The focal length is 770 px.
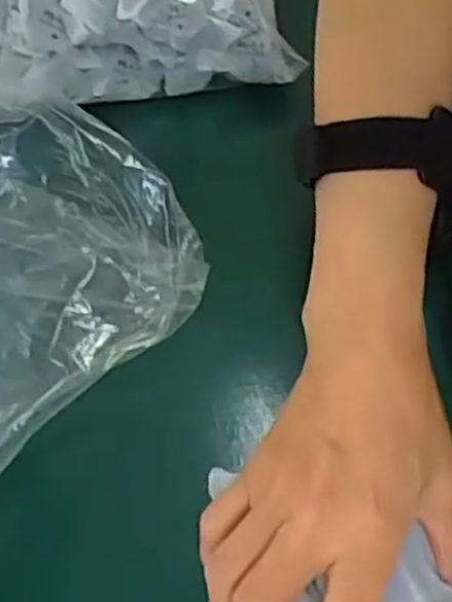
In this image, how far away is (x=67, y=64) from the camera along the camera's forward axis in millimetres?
415

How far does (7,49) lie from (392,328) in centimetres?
25.7

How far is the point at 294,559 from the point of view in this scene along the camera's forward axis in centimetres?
29.8

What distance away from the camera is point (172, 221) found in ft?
1.123

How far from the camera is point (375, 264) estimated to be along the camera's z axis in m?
0.304

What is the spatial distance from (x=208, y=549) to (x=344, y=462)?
0.067 metres

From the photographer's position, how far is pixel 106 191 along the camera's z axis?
1.120ft

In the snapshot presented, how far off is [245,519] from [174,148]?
0.835 feet

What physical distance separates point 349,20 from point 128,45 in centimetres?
12.3

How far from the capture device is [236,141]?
0.487 metres

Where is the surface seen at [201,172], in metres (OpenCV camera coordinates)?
(-0.015, -0.084, 0.505)

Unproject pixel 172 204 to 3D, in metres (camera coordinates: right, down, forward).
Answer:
(-0.023, -0.042, 0.337)

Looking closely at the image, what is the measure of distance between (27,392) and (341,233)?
0.581 ft

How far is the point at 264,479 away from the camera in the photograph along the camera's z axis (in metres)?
0.316

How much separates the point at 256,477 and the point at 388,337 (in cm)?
7.9

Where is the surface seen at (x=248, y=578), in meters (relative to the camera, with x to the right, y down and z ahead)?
(0.009, 0.105, 0.299)

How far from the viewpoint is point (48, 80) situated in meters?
0.419

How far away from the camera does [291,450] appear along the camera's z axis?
31.3cm
